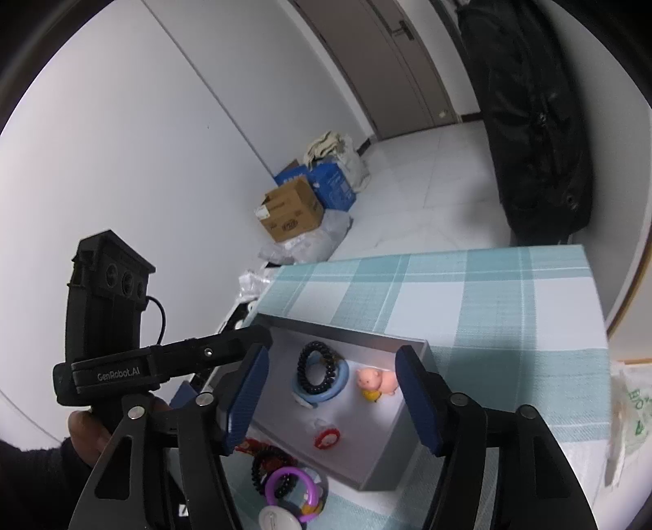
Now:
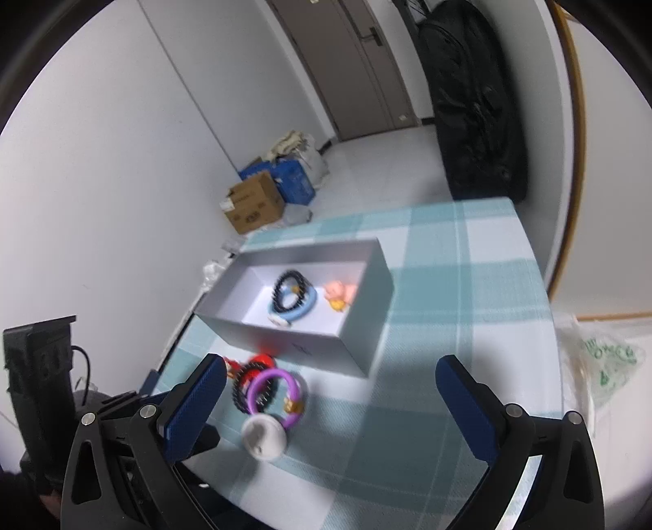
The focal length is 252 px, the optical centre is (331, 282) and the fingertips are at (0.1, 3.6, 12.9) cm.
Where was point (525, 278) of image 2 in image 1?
[594, 379]
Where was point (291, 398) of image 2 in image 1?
[308, 502]
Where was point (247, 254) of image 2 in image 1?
[269, 317]
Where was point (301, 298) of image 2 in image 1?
[330, 375]
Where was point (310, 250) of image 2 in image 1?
[339, 330]
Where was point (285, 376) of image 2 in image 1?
[304, 479]
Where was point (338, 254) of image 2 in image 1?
[373, 342]
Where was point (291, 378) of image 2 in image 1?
[310, 482]
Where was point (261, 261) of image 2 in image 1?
[284, 325]
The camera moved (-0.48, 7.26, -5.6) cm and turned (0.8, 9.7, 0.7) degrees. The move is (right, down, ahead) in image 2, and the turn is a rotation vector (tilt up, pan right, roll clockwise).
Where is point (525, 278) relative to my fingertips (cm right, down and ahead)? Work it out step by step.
Match in image 1: (594, 379)
Lens distortion: too large to triangulate
Depth ≈ 18.1 cm
Right of the camera ≈ 17.7 cm
Down from the camera ≈ -0.4 cm
From the fingertips = (right, down, depth) - fingertips = (17.7, -0.4, 18.1) - (0.1, 3.6, 12.9) = (17.6, -4.0, 5.2) cm
Between the fingers? no
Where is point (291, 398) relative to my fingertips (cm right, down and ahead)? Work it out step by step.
Match in image 1: (308, 502)
Lens distortion: too large to triangulate
Depth ≈ 18.1 cm
Right of the camera ≈ -3.2 cm
Down from the camera ≈ 9.1 cm
From the fingertips = (right, down, depth) - fingertips = (-3.2, 9.1, 18.1) - (0.1, 3.6, 12.9) = (-3.3, 5.5, 5.2) cm
Between the fingers? no
